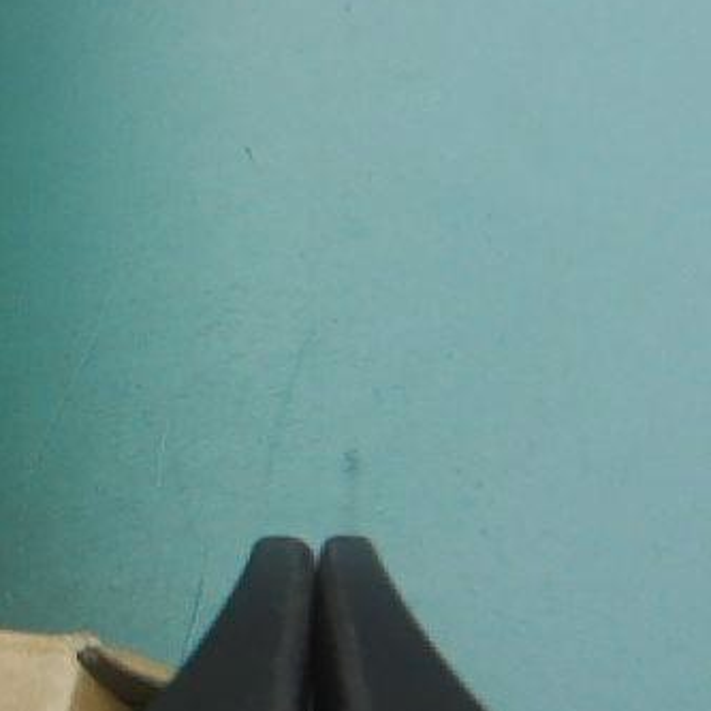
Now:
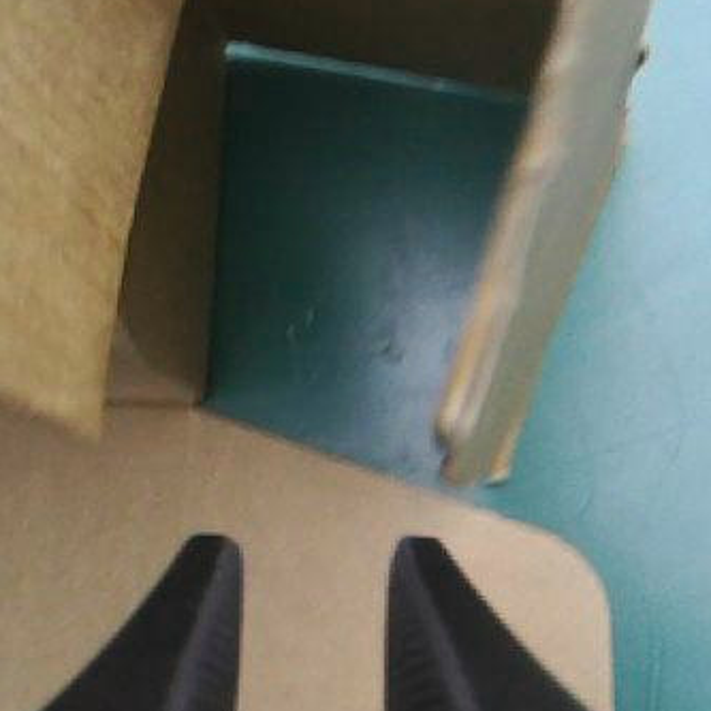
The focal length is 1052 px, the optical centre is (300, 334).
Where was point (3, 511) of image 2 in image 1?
out of view
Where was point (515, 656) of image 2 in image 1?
on the gripper
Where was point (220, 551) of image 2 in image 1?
on the gripper
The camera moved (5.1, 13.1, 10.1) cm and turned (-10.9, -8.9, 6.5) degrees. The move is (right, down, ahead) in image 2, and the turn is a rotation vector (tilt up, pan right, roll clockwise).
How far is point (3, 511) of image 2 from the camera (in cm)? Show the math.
In image 1: out of view, so can't triangulate
Depth by eye ≈ 26.3 cm
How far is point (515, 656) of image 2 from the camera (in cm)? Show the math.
In image 1: it moves with the camera, so can't triangulate
Depth by eye ≈ 9.2 cm
